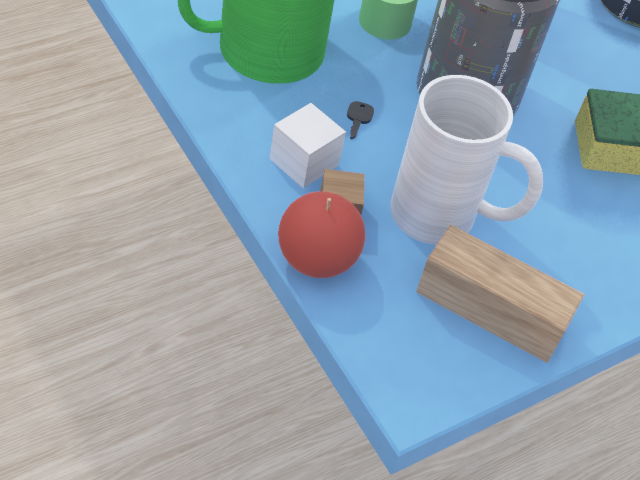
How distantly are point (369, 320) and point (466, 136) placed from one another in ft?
0.514

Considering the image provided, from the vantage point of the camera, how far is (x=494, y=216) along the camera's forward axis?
792mm

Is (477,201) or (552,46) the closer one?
(477,201)

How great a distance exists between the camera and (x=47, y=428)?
1585 millimetres

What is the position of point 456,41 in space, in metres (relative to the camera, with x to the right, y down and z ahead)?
(0.103, -0.150, 0.823)

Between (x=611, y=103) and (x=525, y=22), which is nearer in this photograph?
(x=525, y=22)

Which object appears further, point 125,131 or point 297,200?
point 125,131

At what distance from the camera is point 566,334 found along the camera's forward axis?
769 millimetres

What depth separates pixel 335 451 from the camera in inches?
63.87

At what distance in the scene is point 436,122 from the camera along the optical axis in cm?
79.0

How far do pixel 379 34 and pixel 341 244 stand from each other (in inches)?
10.79

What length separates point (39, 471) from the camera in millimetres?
1542

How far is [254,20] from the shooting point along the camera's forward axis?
841 mm

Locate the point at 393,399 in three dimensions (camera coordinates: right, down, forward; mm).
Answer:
(48, 105, 717)

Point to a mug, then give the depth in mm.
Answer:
(456,165), 737 mm

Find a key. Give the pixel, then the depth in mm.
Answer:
(359,115), 873 mm

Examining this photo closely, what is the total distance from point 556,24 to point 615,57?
6.1cm

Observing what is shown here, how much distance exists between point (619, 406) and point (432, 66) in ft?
3.415

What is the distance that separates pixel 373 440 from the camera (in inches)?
28.36
